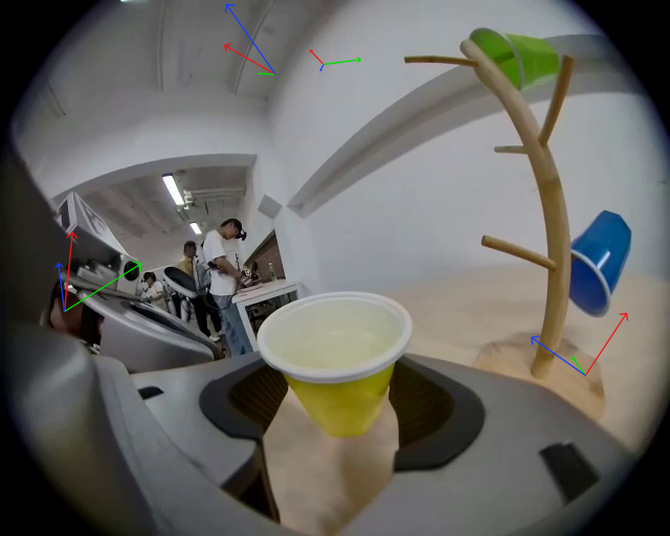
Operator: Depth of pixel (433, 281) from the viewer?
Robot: 51.4 centimeters
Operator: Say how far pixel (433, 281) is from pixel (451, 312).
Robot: 26.7 centimeters
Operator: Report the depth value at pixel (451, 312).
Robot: 27.6 centimeters
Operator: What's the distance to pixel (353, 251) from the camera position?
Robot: 108.3 centimeters
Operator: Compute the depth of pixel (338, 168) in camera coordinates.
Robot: 96.4 centimeters
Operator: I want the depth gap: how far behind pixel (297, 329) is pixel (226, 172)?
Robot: 238.1 centimeters
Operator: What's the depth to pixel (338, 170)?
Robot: 98.4 centimeters
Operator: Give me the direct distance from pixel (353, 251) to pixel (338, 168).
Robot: 58.0 centimeters
